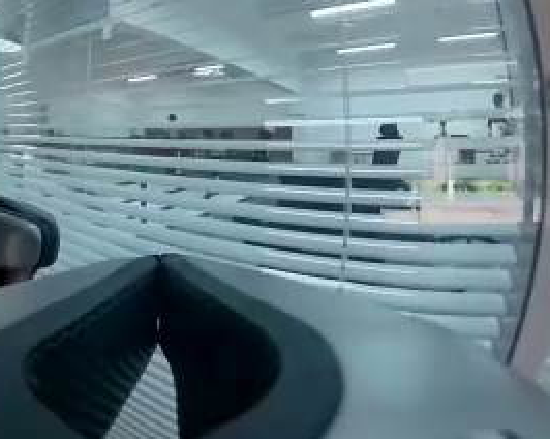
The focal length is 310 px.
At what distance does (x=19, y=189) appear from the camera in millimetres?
499

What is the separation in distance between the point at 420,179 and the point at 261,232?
162 millimetres

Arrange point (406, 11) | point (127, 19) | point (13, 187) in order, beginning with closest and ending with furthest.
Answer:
point (406, 11) → point (127, 19) → point (13, 187)

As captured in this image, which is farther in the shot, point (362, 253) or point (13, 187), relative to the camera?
point (13, 187)

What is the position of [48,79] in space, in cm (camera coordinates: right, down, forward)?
(-39.9, -23.1, 42.0)

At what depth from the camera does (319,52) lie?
11.31 inches

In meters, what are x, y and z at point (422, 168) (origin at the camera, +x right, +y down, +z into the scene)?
(0.132, -0.038, 0.285)

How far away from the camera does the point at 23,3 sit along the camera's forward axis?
40.9 centimetres

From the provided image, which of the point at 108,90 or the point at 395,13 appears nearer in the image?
the point at 395,13

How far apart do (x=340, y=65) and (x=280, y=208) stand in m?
0.15

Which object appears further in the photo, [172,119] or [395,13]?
[172,119]

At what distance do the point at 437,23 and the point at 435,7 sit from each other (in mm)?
16

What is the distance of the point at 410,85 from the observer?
0.27m

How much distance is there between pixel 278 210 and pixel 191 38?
0.23m

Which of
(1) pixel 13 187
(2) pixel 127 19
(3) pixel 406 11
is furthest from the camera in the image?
(1) pixel 13 187

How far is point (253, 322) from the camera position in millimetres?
85

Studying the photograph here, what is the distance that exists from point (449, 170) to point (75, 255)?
1.696 ft

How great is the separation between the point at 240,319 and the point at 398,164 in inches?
9.78

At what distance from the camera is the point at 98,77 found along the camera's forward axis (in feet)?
1.25

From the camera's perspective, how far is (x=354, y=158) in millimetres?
303

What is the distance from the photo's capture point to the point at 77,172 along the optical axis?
1.407 feet

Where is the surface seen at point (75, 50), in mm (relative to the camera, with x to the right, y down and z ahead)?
(-319, -264, 386)

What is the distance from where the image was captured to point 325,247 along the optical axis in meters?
0.33
